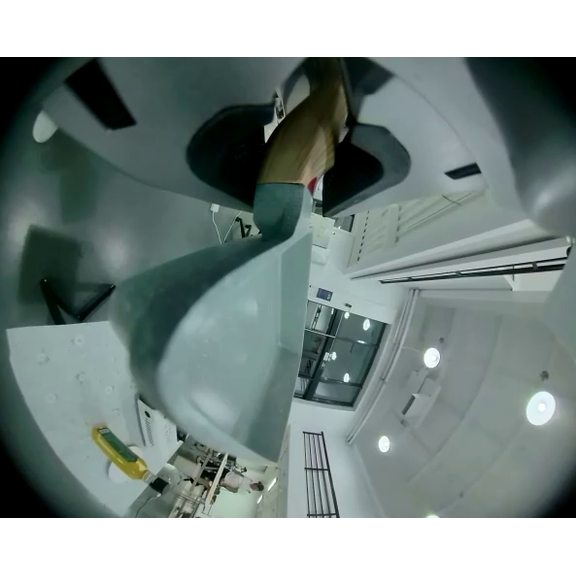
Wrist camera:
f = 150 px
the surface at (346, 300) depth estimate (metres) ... 3.96
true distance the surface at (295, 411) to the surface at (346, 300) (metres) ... 3.80
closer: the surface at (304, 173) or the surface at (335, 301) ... surface at (304, 173)
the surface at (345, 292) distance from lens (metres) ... 3.97
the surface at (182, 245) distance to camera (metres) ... 1.26
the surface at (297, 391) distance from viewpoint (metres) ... 4.13
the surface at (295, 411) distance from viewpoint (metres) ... 3.75
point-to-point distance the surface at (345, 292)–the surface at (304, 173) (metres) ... 4.23
